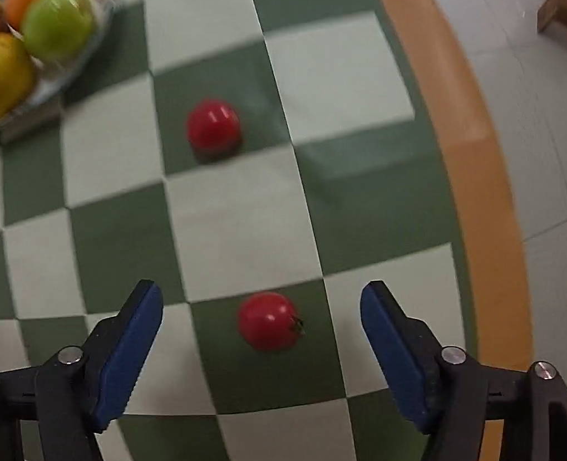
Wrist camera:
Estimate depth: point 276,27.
It's about 19.2 centimetres away.
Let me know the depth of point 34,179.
Approximately 21.0 centimetres.
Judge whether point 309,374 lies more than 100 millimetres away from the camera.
Yes
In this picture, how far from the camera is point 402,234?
It's 18.3 centimetres away.
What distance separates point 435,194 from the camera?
Its depth is about 18.1 centimetres.
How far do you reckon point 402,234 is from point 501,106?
approx 98.5 centimetres
